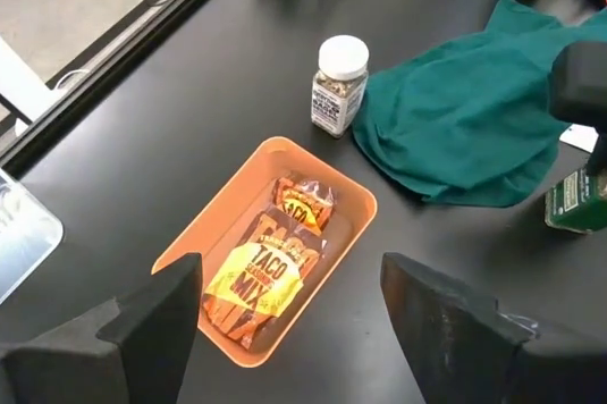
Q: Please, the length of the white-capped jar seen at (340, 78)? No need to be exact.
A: Somewhere around 0.11 m.
